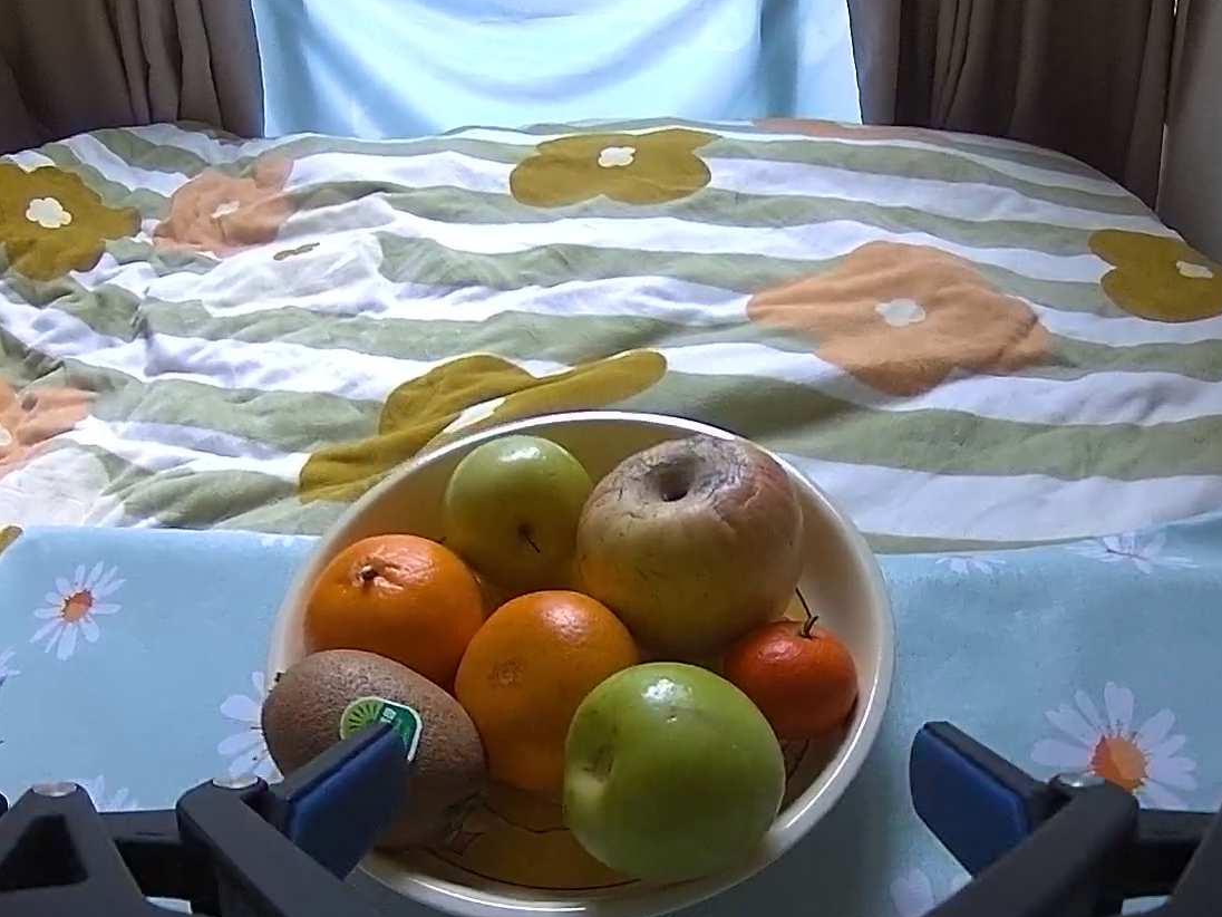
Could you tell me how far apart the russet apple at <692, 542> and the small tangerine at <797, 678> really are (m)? 0.049 m
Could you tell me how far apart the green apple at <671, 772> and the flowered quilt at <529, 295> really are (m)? 0.740 m
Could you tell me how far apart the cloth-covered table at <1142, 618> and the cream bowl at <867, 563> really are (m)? 0.126 m
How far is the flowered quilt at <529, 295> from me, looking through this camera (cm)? 84.2 cm
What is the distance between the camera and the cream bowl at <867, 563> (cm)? 26.7 cm
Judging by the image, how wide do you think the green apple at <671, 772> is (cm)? 5.4 cm
